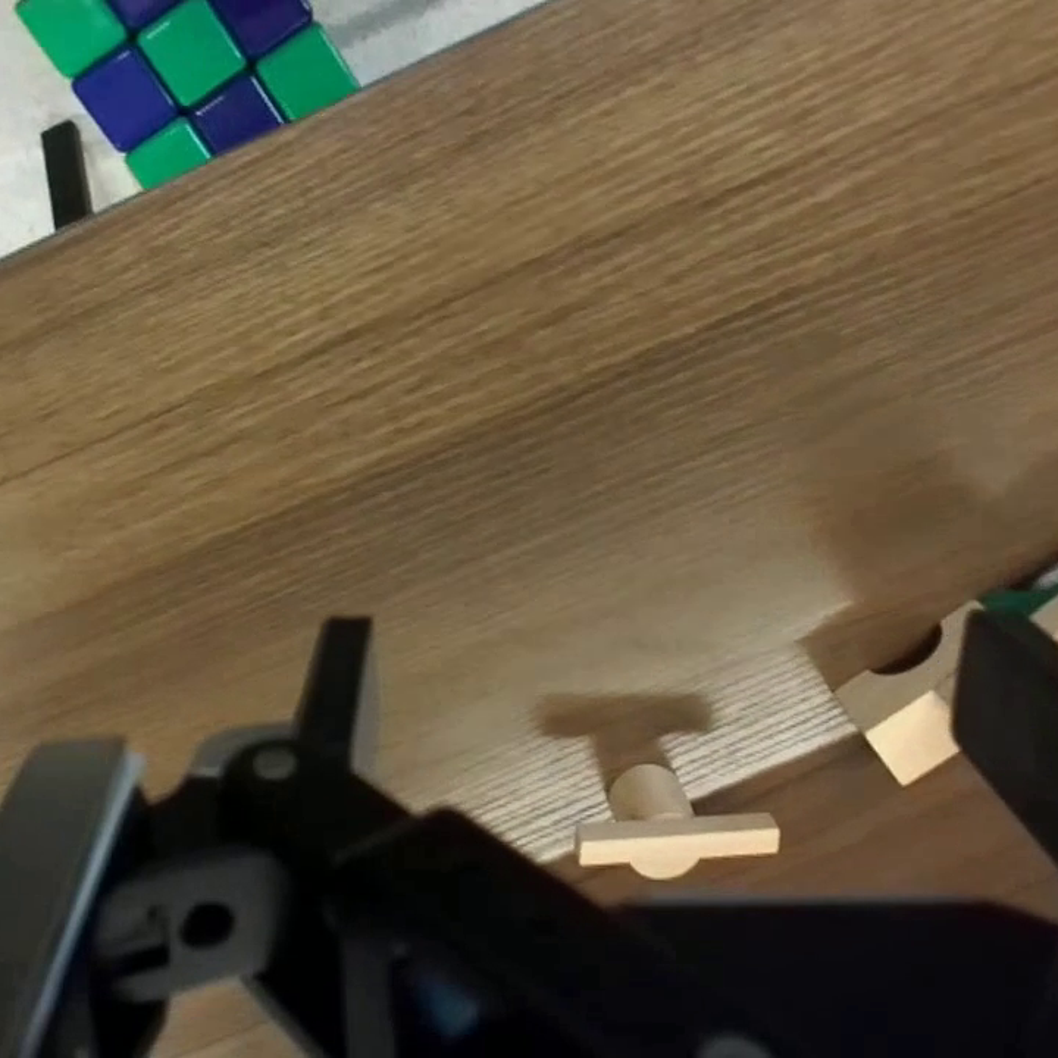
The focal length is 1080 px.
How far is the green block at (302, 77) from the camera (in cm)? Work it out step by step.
Physical size ≈ 6.0 cm
Endpoints: (271, 97), (340, 54)
Apparent size = √((340 - 271)² + (97 - 54)²) = 81 px
Distance = focal length · physical size / apparent size = 1080 · 6.0 / 81 = 80.0 cm
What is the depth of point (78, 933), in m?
0.088
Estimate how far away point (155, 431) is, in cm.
34.3
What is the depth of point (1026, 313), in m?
0.357
